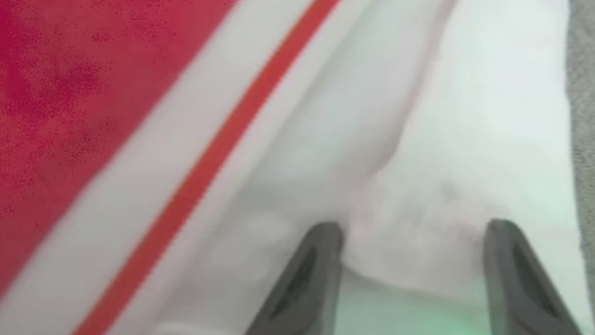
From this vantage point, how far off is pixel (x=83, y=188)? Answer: It's roughly 10.1 centimeters from the lens.
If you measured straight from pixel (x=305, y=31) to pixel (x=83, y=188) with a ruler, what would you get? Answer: Roughly 4.8 centimeters.
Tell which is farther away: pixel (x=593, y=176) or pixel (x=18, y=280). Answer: It's pixel (x=593, y=176).
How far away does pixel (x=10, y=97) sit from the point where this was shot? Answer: 9.6 centimeters from the camera.
